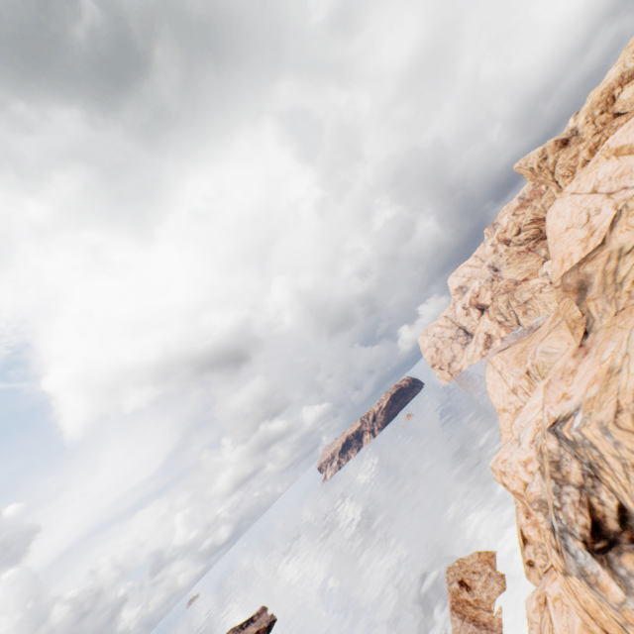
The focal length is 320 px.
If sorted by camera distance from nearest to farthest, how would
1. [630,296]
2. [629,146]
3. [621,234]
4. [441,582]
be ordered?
1. [630,296]
2. [621,234]
3. [629,146]
4. [441,582]

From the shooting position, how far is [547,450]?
39.4 feet

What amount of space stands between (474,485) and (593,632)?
54823 millimetres

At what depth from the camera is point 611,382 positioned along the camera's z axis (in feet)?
30.7

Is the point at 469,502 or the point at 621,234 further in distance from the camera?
the point at 469,502

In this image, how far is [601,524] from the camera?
408 inches

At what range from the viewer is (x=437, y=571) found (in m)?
50.5

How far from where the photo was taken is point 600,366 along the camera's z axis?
1034 cm

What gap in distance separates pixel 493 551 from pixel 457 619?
429 inches

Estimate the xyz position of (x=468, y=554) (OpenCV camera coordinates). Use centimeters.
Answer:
(2290, 3597, 4806)

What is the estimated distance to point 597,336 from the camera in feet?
37.6

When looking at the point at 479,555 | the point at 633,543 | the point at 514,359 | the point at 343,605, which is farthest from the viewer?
the point at 343,605

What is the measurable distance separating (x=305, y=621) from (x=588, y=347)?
9232 centimetres

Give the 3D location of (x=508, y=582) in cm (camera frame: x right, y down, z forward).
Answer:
(2317, 3215, 3831)

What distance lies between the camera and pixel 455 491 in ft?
219

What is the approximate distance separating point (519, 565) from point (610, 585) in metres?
40.2

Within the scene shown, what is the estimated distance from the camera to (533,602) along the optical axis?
2617cm

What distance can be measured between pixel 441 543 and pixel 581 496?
5717 cm

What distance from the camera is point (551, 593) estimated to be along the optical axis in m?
21.8

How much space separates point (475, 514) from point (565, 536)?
5372 cm

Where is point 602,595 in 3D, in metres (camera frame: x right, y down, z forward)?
(8.95, 8.74, 9.93)

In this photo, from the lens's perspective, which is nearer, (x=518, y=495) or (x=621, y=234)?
(x=518, y=495)
